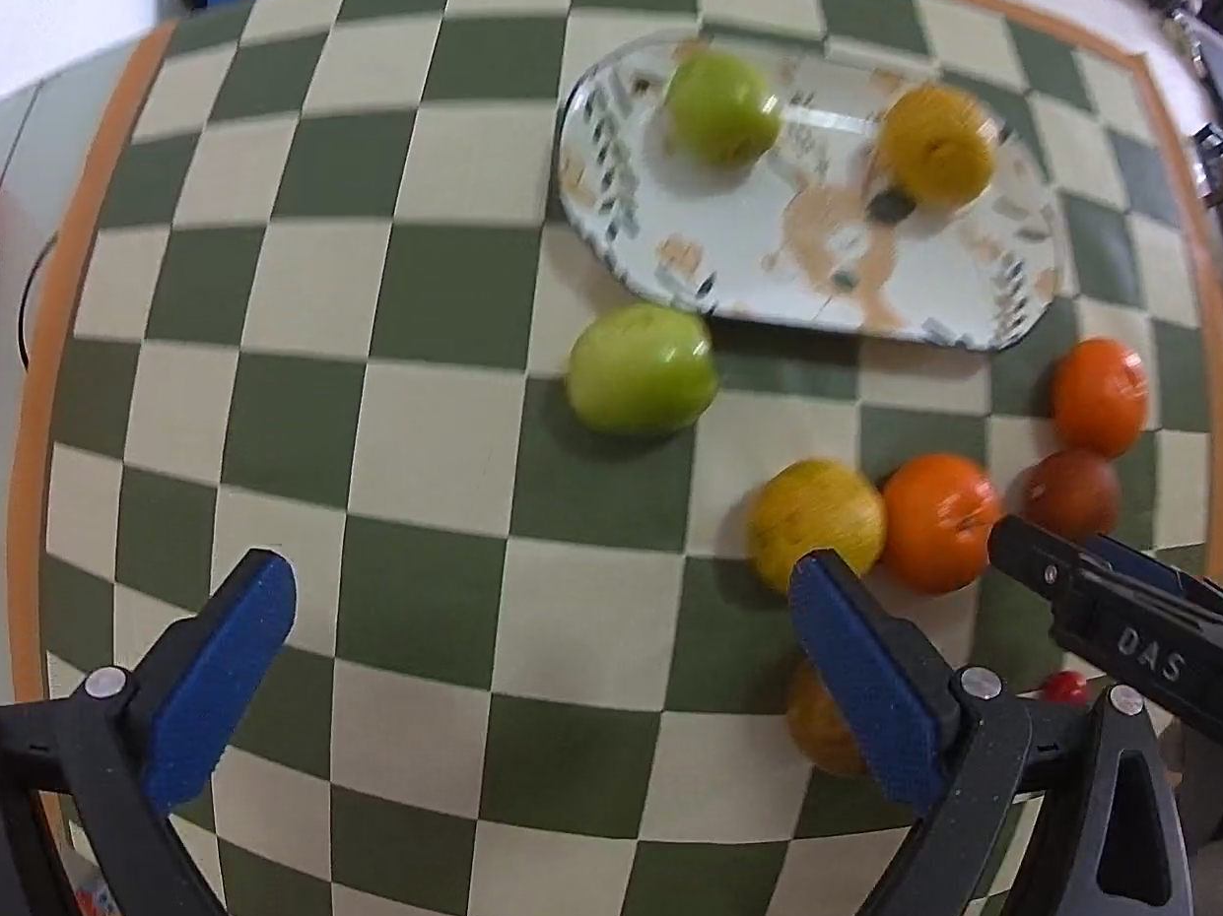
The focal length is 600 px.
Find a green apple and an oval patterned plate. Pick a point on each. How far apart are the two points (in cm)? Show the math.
Green apple: at (641, 372), depth ≈ 22.5 cm
Oval patterned plate: at (799, 239), depth ≈ 27.2 cm
Gap in the image plane ≈ 11.1 cm
Depth gap = 27.2 - 22.5 = 4.7 cm
Straight-line distance = √(gap in the image plane² + depth gap²) = √(11.1² + 4.7²) = 12.1 cm
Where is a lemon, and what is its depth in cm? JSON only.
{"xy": [936, 133], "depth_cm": 21.9}
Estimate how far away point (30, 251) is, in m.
0.355
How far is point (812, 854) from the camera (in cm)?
21.6
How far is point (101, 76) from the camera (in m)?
0.381
